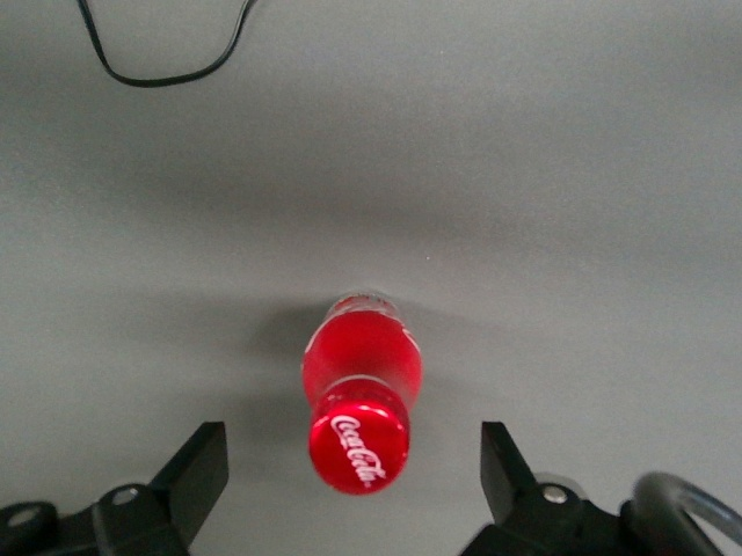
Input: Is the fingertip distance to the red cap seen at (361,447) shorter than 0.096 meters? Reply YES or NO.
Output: YES
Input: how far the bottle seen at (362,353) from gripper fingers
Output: Around 0.030 meters, I'd say.
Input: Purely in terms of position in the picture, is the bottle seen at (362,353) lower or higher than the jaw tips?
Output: The bottle seen at (362,353) is higher in the picture.
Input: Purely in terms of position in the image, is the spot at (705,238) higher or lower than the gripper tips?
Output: In the image, the spot at (705,238) appears higher than the gripper tips.
